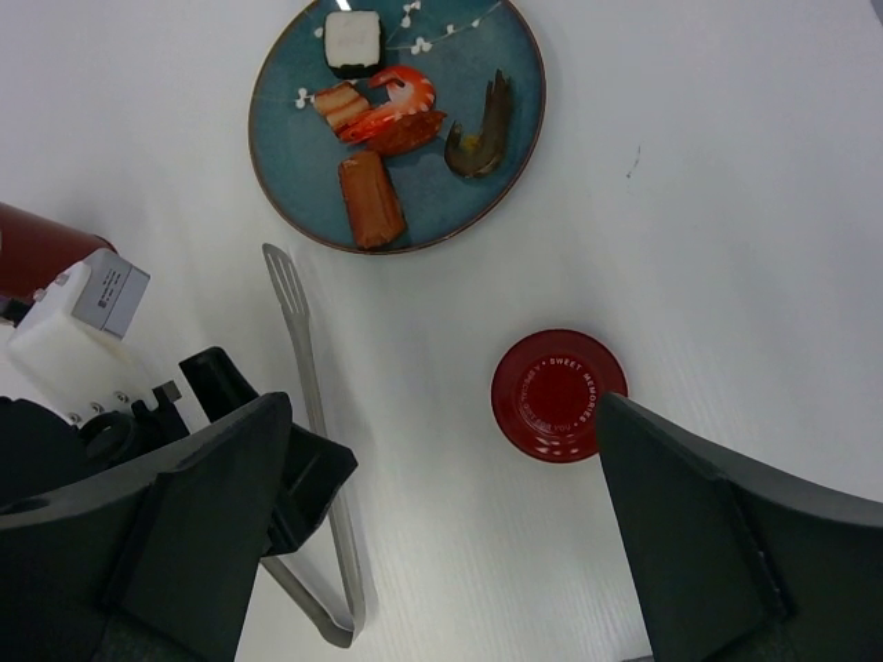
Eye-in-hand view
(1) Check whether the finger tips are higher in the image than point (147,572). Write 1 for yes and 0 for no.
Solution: 1.
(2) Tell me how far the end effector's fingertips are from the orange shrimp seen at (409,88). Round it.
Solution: Around 31 centimetres to the orange shrimp seen at (409,88).
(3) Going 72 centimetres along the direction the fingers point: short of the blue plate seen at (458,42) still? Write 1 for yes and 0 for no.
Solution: 0
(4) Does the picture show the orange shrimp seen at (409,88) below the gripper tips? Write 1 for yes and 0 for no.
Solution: 0.
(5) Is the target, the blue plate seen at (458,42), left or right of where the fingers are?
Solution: Right!
